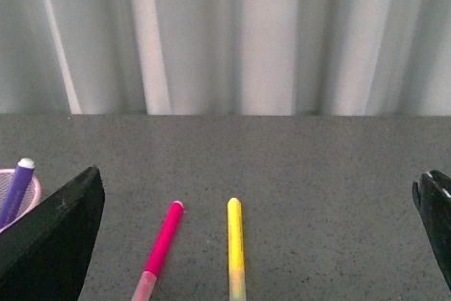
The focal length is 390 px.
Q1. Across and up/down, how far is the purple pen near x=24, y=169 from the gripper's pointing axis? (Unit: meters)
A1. Left by 0.176 m; down by 0.146 m

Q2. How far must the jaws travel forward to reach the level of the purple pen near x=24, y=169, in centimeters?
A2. Roughly 17.0 cm

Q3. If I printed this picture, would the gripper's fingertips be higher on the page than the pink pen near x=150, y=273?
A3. Yes

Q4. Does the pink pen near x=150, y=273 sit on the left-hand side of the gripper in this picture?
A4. Yes

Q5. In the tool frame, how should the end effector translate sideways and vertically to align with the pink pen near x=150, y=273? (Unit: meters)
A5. Left by 0.079 m; down by 0.271 m

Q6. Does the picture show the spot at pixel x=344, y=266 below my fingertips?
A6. Yes

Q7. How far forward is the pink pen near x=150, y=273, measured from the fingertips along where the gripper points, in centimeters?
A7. Roughly 16.1 cm

